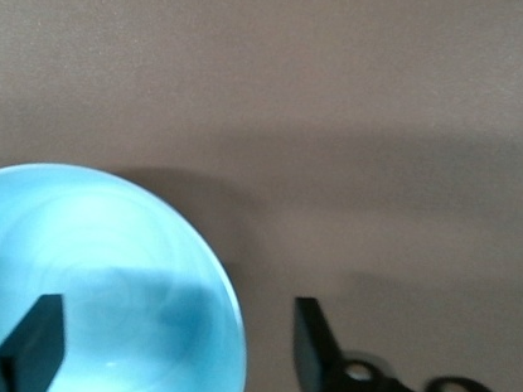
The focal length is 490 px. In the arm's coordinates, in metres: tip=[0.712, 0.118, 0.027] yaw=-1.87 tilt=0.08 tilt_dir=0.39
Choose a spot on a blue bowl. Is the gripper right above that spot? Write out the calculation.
Blue bowl: pixel (154, 362)
Spot straight below the gripper: (189, 288)
Gap right in the picture ~ -0.015 m
Gap up in the picture ~ -0.032 m
Picture right, in the arm's axes = (cos(yaw), sin(yaw)) = (cos(-1.87), sin(-1.87)) = (-0.295, -0.956)
Picture up, in the arm's axes = (-sin(yaw), cos(yaw)) = (0.956, -0.295)
Move = gap right * picture right + gap up * picture up = -0.015 * (-0.295, -0.956) + (-0.032) * (0.956, -0.295) = (-0.026, 0.024) m
New position = tip + move = (0.712, 0.118) + (-0.026, 0.024) = (0.686, 0.142) m
Distance to move = sqrt((-0.026)**2 + 0.024**2) = 0.035 m
Lined up (within 0.02 m)? 0.035 >= 0.02, so no
